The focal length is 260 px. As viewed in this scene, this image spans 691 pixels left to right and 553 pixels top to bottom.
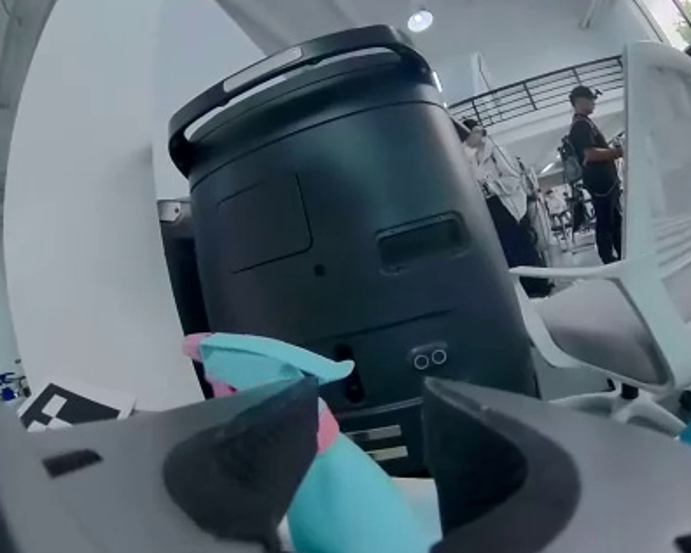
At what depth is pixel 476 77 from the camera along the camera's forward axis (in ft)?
13.630

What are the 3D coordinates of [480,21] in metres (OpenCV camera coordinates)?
(2.426, -4.722, 3.235)

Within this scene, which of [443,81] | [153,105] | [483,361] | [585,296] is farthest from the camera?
[443,81]

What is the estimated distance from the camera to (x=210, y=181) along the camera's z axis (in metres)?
0.419

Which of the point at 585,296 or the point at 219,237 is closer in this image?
the point at 219,237

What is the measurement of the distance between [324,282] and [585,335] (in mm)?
514

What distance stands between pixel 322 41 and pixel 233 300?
411mm

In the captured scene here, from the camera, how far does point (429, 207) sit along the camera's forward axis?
34.0cm

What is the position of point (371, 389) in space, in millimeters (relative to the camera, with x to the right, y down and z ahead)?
(36, 163, 366)

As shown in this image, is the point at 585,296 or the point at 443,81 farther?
the point at 443,81

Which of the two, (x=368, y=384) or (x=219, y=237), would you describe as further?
(x=219, y=237)

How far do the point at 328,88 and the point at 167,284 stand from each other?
40.4cm

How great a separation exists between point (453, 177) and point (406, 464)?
0.440 metres

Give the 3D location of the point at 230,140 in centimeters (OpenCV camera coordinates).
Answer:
(-20.0, -22.5, 39.8)

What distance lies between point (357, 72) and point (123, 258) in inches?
17.94

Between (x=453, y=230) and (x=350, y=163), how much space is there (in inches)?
6.81

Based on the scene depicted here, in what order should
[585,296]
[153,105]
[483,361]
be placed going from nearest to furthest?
[483,361], [153,105], [585,296]

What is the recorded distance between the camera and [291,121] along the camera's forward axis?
1.200 ft

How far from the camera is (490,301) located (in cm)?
34.2

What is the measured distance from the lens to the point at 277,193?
0.377 m

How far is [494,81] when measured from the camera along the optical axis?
404.2 cm

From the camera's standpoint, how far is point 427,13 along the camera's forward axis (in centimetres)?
327.4

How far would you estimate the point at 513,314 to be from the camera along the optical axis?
1.155ft
